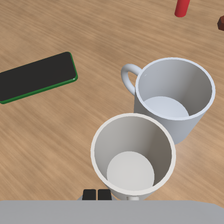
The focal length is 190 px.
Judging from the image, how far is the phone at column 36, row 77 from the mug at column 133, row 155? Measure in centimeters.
21.1 centimeters.
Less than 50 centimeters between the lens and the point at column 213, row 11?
Yes.
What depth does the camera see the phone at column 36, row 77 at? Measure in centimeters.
33.0 centimeters.
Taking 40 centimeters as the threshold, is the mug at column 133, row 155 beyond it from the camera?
No.
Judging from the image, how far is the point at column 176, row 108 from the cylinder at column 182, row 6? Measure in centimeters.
20.1 centimeters.
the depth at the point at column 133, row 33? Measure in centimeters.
37.2 centimeters.
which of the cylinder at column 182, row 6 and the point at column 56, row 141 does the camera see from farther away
The cylinder at column 182, row 6.
